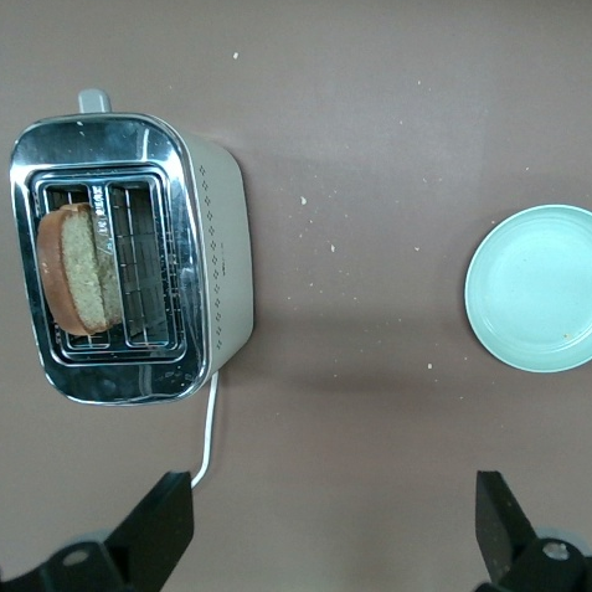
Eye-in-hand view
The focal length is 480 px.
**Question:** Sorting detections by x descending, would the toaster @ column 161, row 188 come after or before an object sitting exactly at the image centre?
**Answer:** after

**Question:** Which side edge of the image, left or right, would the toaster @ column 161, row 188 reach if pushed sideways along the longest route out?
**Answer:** right

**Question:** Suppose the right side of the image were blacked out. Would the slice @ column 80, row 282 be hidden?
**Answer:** no

